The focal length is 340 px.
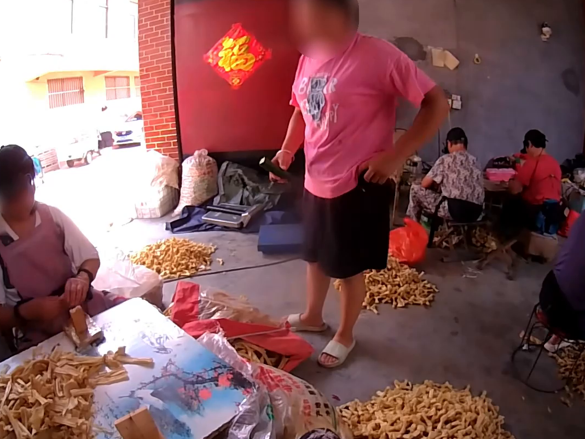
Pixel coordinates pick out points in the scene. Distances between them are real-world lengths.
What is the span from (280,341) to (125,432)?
822 mm

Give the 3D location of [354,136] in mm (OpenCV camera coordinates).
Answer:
(184, -250, 975)

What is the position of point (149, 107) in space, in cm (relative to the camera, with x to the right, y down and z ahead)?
(-132.5, -108.5, 285.7)

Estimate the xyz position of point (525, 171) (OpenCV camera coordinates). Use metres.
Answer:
(1.616, -0.377, 1.931)

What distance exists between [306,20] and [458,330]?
146.2 centimetres

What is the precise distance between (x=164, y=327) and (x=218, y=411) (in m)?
0.33

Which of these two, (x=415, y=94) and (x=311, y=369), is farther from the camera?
(x=311, y=369)

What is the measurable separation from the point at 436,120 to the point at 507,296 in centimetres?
131.3

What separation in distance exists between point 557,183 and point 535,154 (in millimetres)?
269

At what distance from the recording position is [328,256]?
3.689 feet

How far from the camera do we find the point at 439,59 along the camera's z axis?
8.391 ft

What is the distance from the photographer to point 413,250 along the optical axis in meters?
1.94

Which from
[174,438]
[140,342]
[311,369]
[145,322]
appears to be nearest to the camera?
[174,438]

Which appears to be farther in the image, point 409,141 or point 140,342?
point 409,141

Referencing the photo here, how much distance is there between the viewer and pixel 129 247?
7.325ft

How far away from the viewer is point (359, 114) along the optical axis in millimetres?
944

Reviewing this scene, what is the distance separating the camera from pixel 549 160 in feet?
5.87

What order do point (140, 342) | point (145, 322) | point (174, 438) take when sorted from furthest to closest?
point (145, 322), point (140, 342), point (174, 438)

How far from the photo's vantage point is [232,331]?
1.16m

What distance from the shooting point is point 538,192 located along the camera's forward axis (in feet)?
5.90

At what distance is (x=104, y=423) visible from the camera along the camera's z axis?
508 mm

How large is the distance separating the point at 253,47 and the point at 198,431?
9.280 ft
